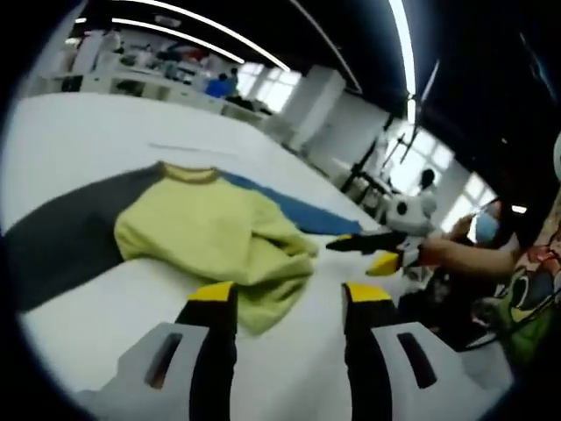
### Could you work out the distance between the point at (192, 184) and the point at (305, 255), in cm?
Roughly 21.5 centimeters.

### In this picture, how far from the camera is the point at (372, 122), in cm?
400.9 centimeters from the camera.

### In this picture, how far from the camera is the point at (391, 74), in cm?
Looks like 253.5 centimeters.

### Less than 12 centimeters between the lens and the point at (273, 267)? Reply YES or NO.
NO.

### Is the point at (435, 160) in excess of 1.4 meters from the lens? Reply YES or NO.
YES.

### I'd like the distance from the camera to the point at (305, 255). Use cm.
Looks like 20.8 centimeters.

